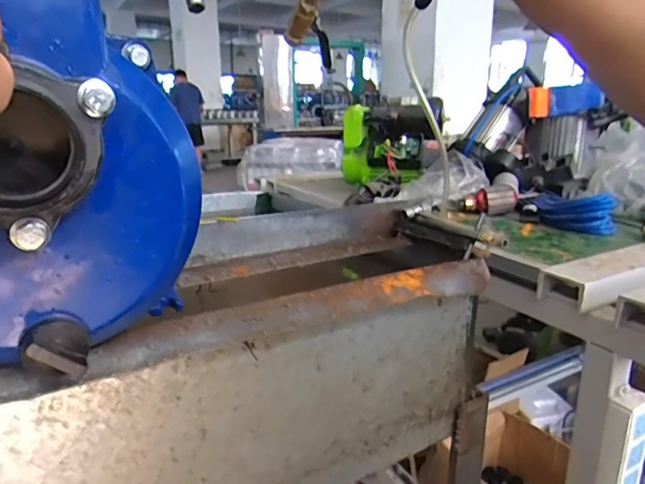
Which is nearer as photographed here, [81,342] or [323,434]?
[81,342]

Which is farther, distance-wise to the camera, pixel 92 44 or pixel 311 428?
pixel 311 428

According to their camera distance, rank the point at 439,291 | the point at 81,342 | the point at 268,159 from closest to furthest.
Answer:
1. the point at 81,342
2. the point at 439,291
3. the point at 268,159

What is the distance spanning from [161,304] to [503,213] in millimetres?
705

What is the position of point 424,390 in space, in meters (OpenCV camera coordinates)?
(0.111, 0.160, 0.519)

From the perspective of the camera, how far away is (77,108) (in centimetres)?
23.5

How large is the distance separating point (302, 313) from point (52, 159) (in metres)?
0.207

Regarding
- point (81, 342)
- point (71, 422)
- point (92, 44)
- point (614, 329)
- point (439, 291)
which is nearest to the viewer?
point (92, 44)

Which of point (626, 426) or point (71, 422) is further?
point (626, 426)

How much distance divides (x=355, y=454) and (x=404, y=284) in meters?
0.186

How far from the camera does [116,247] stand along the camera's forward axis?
28.2 centimetres

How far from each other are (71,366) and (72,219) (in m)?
0.081

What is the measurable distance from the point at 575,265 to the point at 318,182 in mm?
822

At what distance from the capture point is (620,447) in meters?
0.573

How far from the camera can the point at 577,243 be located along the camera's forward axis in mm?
720

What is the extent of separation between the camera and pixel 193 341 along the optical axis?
336 mm

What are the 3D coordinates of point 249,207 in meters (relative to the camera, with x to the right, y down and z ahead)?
(-0.143, -0.068, 0.949)

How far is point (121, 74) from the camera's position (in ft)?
0.863

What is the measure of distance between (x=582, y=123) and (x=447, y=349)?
0.638 m

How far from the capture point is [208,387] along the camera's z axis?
1.256 ft

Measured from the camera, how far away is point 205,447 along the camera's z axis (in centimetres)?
39.2

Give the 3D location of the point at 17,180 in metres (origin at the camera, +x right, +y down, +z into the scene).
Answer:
(-0.156, -0.031, 0.247)

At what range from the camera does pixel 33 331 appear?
0.263 metres
